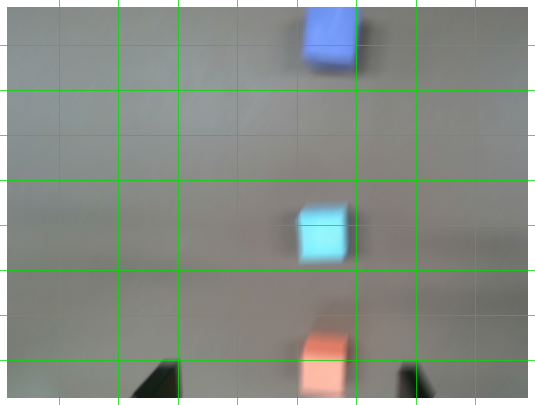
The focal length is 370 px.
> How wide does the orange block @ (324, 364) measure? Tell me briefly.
It's about 0.065 m across.
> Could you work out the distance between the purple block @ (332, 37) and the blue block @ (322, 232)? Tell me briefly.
Roughly 0.231 m in a straight line.
